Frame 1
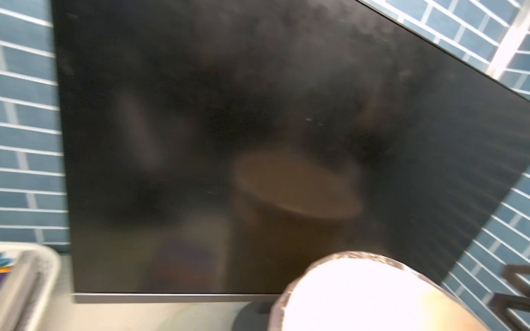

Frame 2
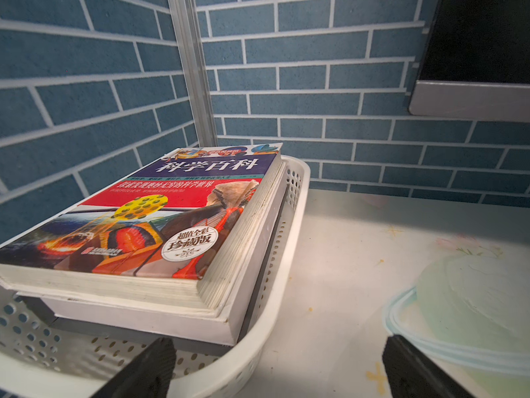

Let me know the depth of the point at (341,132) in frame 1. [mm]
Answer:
284 mm
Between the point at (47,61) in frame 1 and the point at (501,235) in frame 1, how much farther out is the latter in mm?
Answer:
104 mm
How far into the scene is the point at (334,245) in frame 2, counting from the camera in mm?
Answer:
314 mm
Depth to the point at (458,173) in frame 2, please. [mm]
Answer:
392 mm
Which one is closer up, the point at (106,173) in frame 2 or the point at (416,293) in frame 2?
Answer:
the point at (416,293) in frame 2
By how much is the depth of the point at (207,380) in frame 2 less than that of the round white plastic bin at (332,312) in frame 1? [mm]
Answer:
181 mm
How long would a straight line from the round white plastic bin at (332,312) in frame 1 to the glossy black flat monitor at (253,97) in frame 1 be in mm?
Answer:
255 mm
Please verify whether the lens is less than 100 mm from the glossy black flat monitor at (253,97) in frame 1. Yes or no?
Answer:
no
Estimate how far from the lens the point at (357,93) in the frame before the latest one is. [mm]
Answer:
270 mm
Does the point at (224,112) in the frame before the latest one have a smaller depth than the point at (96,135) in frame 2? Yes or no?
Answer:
yes
